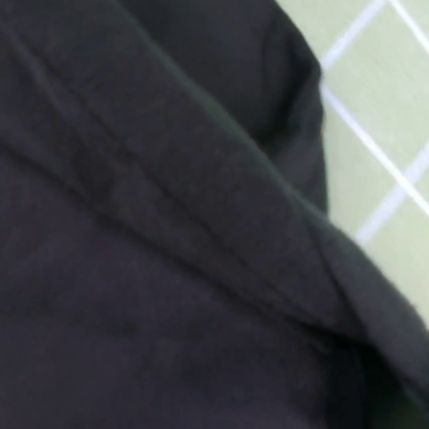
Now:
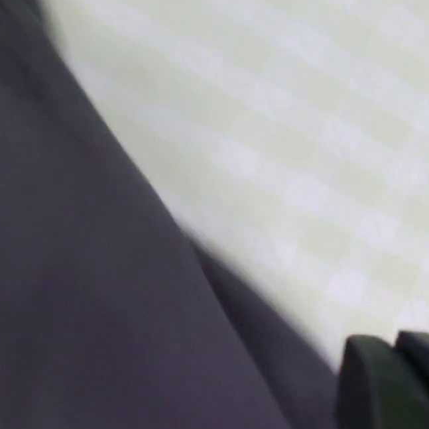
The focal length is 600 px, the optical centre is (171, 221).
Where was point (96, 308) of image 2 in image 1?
out of view
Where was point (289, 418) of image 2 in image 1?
out of view
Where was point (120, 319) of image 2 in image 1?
out of view
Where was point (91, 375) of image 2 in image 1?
out of view
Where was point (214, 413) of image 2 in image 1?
out of view
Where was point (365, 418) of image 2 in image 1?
on the gripper
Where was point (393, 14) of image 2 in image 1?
out of view
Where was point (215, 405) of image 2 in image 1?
out of view
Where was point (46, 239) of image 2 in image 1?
out of view
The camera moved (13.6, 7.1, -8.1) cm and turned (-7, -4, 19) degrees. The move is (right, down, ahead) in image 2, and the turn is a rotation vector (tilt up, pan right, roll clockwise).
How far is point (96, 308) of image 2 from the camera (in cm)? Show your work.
In image 1: out of view, so can't triangulate
Depth by eye ≈ 27.3 cm
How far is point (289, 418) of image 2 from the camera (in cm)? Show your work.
In image 1: out of view, so can't triangulate
Depth by eye ≈ 29.4 cm
